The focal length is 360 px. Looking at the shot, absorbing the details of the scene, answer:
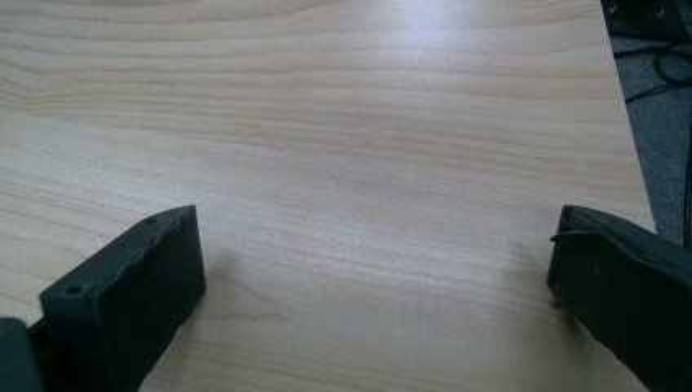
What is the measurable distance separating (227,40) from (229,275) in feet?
0.313

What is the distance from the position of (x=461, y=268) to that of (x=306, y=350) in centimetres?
4.7

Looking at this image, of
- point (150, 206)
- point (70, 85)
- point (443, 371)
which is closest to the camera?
point (443, 371)

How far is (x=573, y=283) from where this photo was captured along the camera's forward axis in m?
0.076

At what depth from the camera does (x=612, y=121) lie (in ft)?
0.400

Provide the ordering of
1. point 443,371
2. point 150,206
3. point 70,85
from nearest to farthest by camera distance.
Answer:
point 443,371 < point 150,206 < point 70,85

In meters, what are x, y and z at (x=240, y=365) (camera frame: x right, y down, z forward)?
(-0.026, 0.042, 0.088)

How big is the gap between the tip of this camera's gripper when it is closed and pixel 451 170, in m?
0.029

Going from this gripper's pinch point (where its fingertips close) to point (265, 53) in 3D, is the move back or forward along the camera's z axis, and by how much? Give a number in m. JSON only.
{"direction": "forward", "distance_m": 0.025}

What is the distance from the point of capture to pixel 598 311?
7.0cm

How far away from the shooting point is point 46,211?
108mm

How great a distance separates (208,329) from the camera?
0.302 ft

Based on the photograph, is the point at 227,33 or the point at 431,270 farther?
the point at 227,33

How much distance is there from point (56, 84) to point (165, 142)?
5.4 centimetres

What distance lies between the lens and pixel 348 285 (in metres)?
0.097

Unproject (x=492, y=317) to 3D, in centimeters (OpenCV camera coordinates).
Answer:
(3.9, 3.2, 9.3)

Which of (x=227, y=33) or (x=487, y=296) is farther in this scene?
(x=227, y=33)

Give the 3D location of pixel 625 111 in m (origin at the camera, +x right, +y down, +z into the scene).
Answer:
(0.099, -0.029, 0.124)

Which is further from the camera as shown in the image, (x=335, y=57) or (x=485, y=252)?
(x=335, y=57)

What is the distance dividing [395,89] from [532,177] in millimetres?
55

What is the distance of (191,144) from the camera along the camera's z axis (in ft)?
0.389

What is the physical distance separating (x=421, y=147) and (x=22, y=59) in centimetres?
15.6

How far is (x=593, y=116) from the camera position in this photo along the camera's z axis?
0.403ft

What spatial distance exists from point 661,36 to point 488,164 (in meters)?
1.478

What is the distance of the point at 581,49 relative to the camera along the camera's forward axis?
0.138 m

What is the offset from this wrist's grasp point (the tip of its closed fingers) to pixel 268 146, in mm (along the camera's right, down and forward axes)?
(-34, -23, 5)

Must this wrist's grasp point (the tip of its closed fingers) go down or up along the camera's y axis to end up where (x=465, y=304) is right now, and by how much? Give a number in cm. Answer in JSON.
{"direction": "down", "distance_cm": 2.3}
